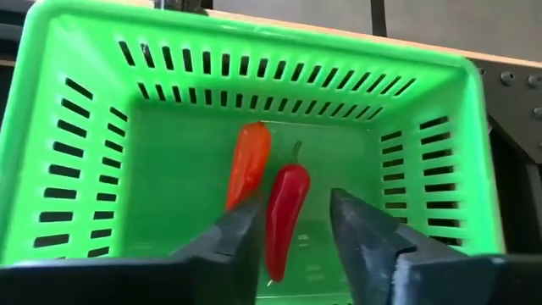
Of the two upright gridlines in a rule-of-thirds overlay, which one, left or right, is closer to the green basket @ <76, 126>? Answer: left
Suppose the image is cut down the middle and the two halves trade places. Would the part of the green basket @ <76, 126> then sit in the left-hand half? Answer: no
If you scatter-plot the objects' pixel coordinates on matplotlib's default y-up axes without inverting them, which of the red chilli @ <284, 216> or the orange-red chilli @ <247, 165> is plotted lower? Answer: the orange-red chilli
